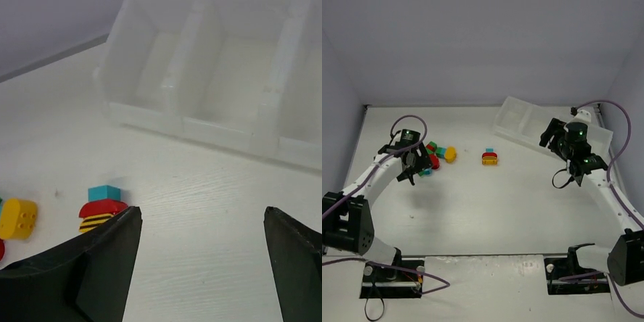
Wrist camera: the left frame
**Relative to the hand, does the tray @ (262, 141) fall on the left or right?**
right

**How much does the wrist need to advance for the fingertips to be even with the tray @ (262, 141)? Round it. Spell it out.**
six inches

